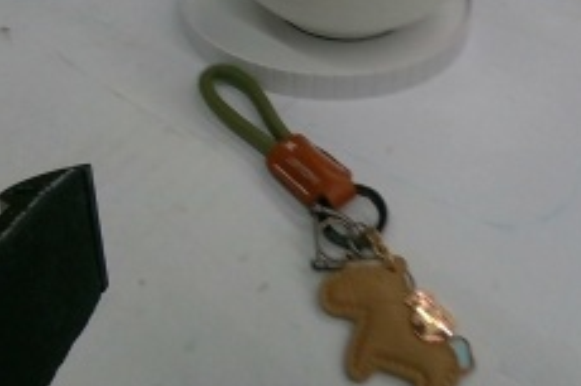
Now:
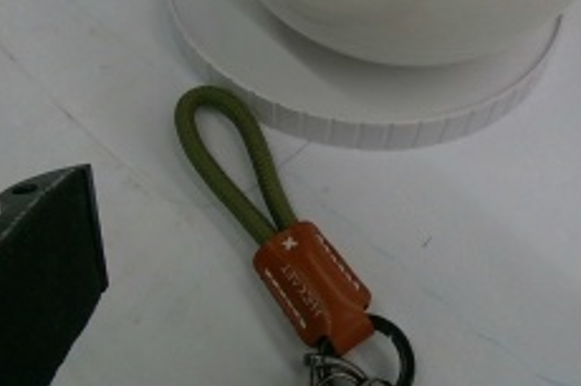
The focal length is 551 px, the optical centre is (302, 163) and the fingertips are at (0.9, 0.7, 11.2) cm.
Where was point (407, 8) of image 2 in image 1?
out of view
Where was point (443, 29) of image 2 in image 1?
out of view
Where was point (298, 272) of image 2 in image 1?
[299, 161]
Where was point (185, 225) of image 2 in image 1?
[212, 152]
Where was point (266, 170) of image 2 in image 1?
[268, 110]
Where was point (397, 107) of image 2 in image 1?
[360, 65]
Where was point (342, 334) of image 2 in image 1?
[333, 193]
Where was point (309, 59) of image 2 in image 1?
[293, 42]
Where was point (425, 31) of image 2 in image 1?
out of view
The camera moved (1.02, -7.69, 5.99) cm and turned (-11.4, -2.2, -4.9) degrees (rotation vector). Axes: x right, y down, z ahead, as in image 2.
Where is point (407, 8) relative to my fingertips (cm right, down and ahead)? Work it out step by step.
In image 1: out of view, so can't triangulate
Estimated depth ≈ 14.8 cm
Right of the camera = (x - centre x) × depth / focal length = (407 - 302) × 14.8 / 551 = 2.8 cm
Down from the camera = (y - centre y) × depth / focal length = (8 - 163) × 14.8 / 551 = -4.2 cm
From the fingertips = (right, down, depth) - fingertips = (2.8, -4.2, 14.8) - (0.9, 0.7, 11.2) = (1.9, -4.9, 3.6) cm
If I closed now, would that point be between the fingertips? no
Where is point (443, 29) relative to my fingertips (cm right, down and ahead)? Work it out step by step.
In image 1: out of view, so can't triangulate
Estimated depth ≈ 15.8 cm
Right of the camera = (x - centre x) × depth / focal length = (443 - 302) × 15.8 / 551 = 4.0 cm
Down from the camera = (y - centre y) × depth / focal length = (29 - 163) × 15.8 / 551 = -3.8 cm
From the fingertips = (right, down, depth) - fingertips = (4.0, -3.8, 15.8) - (0.9, 0.7, 11.2) = (3.1, -4.5, 4.6) cm
If I closed now, would that point be between the fingertips? no
